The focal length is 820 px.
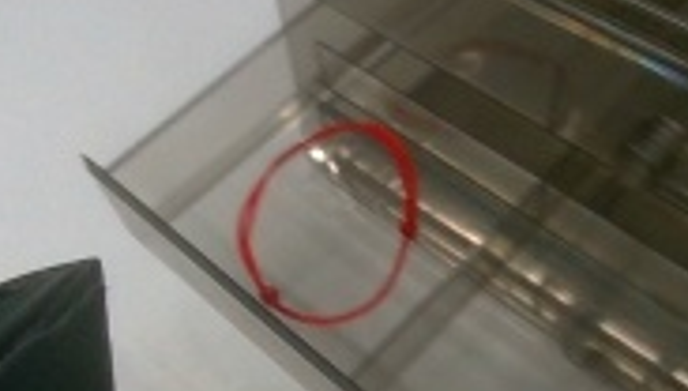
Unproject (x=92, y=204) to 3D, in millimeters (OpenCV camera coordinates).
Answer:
(-78, 3, 263)

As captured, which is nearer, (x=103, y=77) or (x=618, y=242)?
(x=618, y=242)

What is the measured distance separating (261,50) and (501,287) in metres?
0.088

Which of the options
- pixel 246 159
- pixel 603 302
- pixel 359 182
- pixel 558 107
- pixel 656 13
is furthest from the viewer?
pixel 246 159

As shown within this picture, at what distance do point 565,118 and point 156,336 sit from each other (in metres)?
0.131

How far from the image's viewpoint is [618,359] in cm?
19.5

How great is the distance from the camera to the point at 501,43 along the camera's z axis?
0.529ft

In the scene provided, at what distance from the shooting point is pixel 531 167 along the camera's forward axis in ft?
0.586

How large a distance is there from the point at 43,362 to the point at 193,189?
7.52 inches

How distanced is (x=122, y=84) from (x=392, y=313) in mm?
135

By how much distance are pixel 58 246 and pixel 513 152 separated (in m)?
0.146

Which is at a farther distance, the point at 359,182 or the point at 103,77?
the point at 103,77

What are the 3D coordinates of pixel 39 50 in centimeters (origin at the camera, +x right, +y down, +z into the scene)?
(-11.1, -5.3, 31.2)

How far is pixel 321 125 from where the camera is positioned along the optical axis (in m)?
0.240

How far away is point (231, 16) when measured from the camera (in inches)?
12.31

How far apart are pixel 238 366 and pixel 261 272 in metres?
0.030

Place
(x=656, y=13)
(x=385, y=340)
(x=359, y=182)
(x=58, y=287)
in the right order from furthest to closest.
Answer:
(x=359, y=182) > (x=385, y=340) > (x=656, y=13) > (x=58, y=287)

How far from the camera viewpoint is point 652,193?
142 millimetres

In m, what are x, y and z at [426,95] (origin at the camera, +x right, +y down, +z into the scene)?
(0.020, -0.023, 0.192)

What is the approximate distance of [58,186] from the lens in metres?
0.269

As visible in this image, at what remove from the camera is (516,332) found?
218 mm

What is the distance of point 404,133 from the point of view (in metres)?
0.210

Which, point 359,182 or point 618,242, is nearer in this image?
point 618,242
